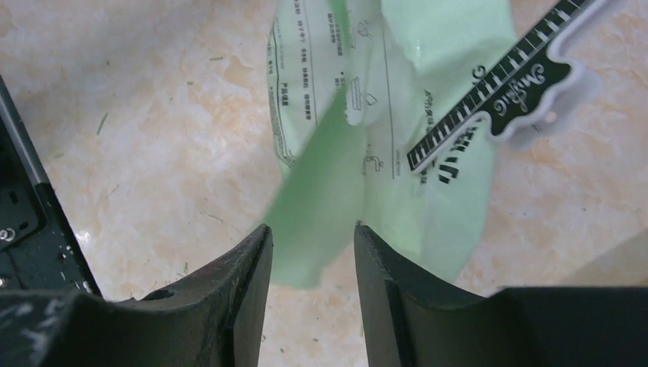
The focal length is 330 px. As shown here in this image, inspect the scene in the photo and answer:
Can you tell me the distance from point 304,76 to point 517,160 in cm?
23.1

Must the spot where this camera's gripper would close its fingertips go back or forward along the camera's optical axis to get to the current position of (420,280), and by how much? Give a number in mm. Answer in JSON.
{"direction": "back", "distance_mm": 63}

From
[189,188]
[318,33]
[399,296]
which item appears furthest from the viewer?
[189,188]

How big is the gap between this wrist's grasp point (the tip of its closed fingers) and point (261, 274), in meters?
0.039

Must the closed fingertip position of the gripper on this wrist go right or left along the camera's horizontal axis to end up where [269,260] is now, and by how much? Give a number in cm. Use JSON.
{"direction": "left", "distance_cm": 1.9}

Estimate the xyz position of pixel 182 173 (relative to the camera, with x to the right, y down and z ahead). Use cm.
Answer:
(-15.2, -1.3, 35.2)

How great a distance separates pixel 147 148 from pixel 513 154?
14.99 inches

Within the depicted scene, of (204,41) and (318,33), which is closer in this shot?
(318,33)

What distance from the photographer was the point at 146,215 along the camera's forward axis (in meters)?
0.350

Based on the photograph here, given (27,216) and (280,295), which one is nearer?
(280,295)

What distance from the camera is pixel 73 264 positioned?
0.350 metres

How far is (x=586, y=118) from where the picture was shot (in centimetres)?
32.1

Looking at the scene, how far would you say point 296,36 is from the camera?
227 mm

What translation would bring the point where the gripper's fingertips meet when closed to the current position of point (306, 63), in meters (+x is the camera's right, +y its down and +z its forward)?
(-0.008, -0.104, 0.076)

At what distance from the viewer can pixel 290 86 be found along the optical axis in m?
0.225

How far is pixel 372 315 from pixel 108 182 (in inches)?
14.35

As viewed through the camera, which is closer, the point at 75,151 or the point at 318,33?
the point at 318,33

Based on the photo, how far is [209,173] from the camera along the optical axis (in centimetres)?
34.9

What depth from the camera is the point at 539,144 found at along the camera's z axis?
1.056 feet

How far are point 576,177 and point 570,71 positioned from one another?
0.263 meters

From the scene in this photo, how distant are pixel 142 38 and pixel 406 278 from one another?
0.420m

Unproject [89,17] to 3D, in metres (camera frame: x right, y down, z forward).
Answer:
(-0.280, -0.200, 0.388)

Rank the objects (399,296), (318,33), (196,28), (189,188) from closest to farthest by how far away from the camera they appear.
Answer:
(399,296) → (318,33) → (189,188) → (196,28)

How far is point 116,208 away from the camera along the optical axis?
0.355 meters

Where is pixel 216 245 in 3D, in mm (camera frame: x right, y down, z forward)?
(-111, 61, 339)

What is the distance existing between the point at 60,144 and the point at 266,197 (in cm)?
24.8

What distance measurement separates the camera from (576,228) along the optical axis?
0.309 m
